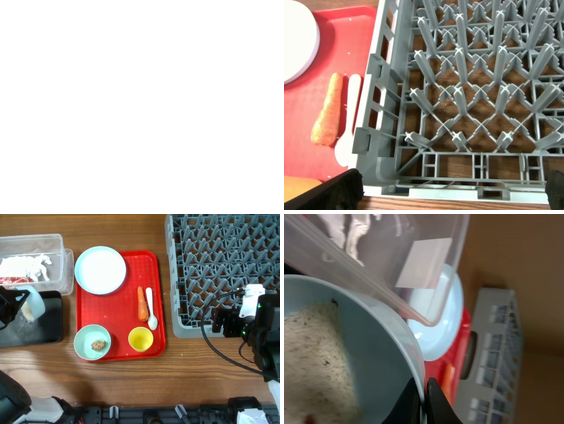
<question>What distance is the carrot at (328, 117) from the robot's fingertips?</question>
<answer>The carrot at (328, 117) is 29.0 cm away.</answer>
